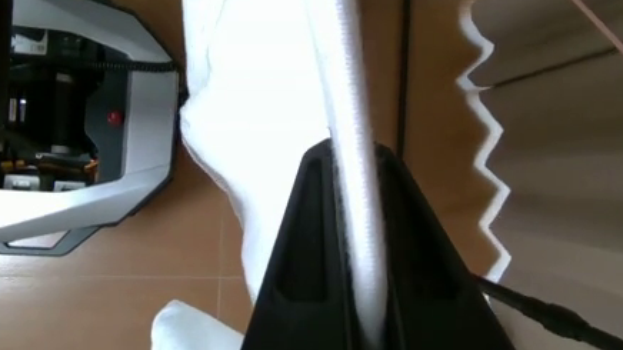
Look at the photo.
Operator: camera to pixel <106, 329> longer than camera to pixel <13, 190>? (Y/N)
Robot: Y
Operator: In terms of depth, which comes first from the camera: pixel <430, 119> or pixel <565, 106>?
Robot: pixel <565, 106>
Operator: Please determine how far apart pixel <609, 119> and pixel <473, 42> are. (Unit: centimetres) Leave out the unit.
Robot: 44.8
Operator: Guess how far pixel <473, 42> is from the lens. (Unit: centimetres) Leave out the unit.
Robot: 127.8
